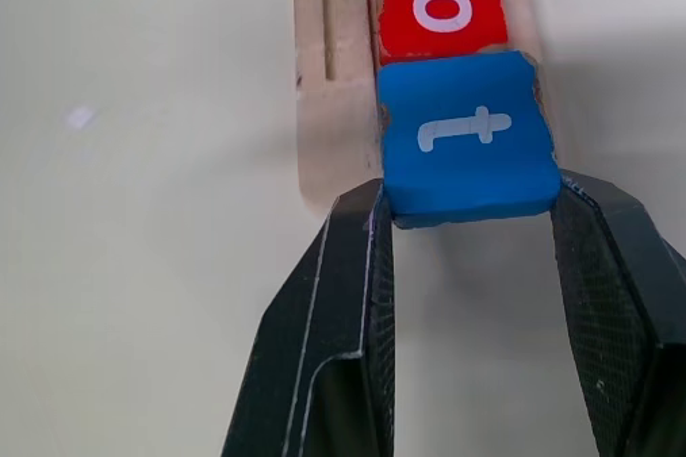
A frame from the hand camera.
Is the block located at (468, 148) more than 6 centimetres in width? no
